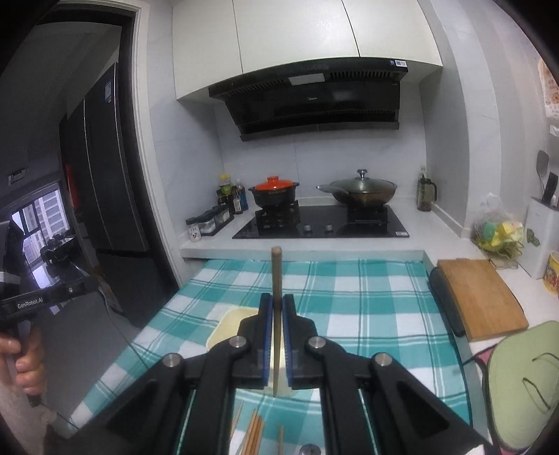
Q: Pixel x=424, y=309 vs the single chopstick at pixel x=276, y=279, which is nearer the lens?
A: the single chopstick at pixel x=276, y=279
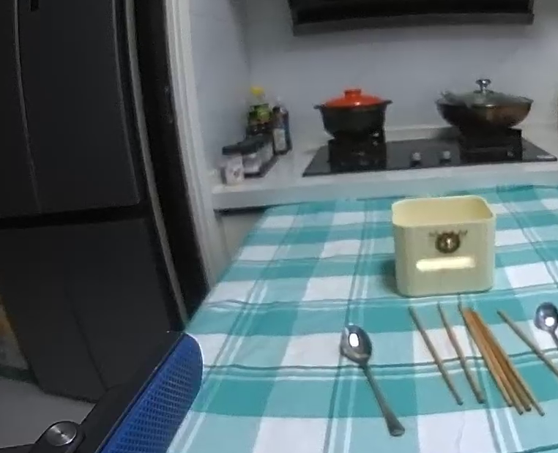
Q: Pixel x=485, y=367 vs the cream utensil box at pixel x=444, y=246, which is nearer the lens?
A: pixel x=485, y=367
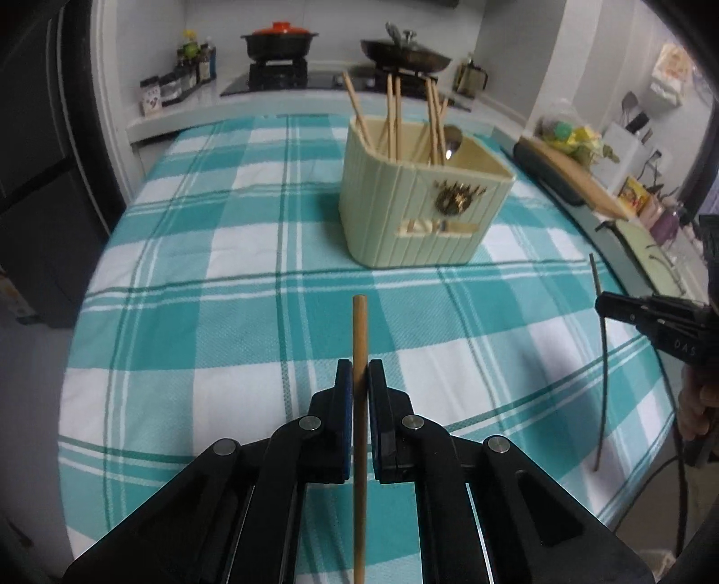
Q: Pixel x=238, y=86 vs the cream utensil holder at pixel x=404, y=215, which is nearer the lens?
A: the cream utensil holder at pixel x=404, y=215
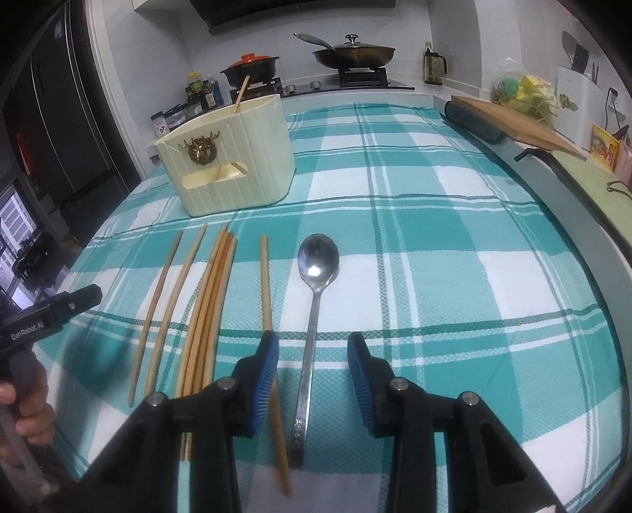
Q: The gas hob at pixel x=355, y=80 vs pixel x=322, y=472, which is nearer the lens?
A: pixel x=322, y=472
